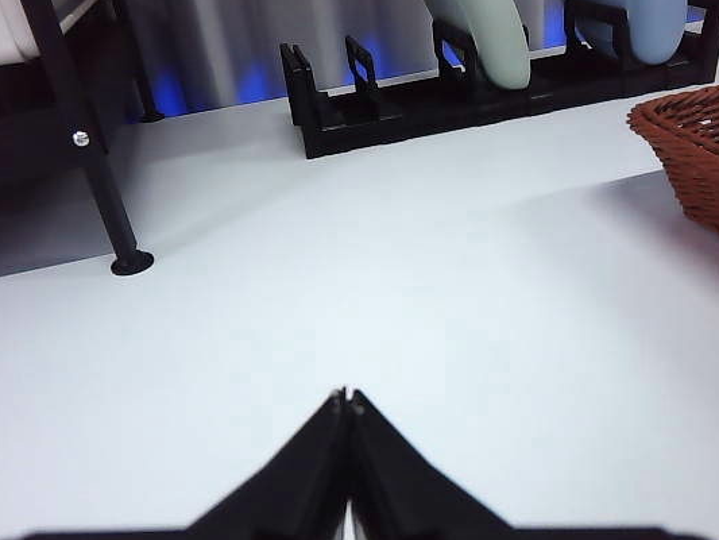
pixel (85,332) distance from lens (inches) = 14.1
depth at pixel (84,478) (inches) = 10.4
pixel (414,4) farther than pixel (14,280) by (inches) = 12.7
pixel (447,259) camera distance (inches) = 15.1
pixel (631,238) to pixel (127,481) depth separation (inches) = 4.7
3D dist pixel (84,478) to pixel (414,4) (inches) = 25.9
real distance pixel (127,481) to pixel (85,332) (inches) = 5.0
